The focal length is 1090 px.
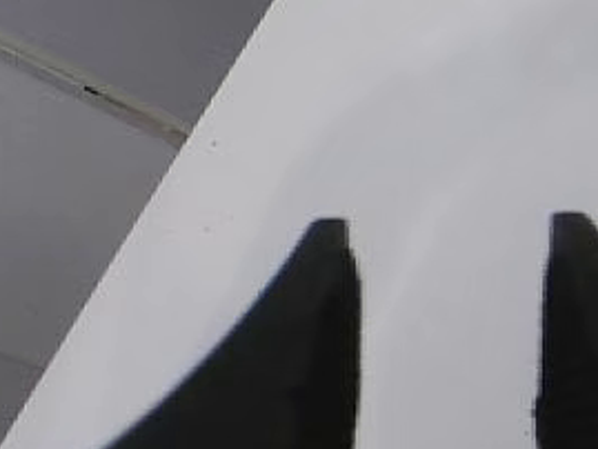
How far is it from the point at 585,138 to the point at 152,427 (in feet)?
1.225

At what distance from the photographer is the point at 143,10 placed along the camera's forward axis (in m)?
1.383

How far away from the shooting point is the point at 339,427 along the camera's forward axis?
110 millimetres

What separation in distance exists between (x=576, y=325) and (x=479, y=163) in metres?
0.403

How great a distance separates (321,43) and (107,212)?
0.801 metres

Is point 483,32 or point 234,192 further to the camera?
point 234,192

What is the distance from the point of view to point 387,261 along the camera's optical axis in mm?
526

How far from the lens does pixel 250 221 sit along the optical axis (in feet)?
2.234

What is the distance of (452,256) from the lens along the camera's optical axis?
48.1 centimetres

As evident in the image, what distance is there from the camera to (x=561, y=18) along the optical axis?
47.7 centimetres

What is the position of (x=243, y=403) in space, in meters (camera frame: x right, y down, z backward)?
(-0.004, 0.013, -0.085)

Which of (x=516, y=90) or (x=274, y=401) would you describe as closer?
(x=274, y=401)

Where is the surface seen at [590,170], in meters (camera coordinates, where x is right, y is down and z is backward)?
(0.114, -0.020, -0.422)

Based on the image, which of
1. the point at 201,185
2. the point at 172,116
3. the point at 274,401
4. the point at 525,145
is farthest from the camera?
the point at 172,116

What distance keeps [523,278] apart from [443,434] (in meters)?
0.067

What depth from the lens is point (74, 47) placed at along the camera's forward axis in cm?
136.7

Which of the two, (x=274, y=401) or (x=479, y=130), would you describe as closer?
(x=274, y=401)

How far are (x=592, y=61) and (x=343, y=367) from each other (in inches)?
14.36

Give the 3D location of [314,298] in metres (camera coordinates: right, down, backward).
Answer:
(0.001, 0.006, -0.099)

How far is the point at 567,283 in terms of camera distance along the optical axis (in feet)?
0.326

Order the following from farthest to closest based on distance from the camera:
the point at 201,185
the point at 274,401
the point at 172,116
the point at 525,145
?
1. the point at 172,116
2. the point at 201,185
3. the point at 525,145
4. the point at 274,401

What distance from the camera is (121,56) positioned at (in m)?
1.391

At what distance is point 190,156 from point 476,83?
1.130 feet
